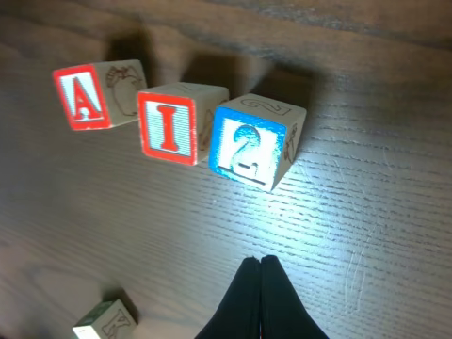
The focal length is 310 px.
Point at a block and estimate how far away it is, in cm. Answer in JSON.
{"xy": [99, 86], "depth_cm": 13.8}
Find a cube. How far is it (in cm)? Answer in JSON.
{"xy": [257, 125], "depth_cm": 11.4}
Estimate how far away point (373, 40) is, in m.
0.117
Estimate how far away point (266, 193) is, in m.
0.161
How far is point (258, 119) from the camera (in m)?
0.113
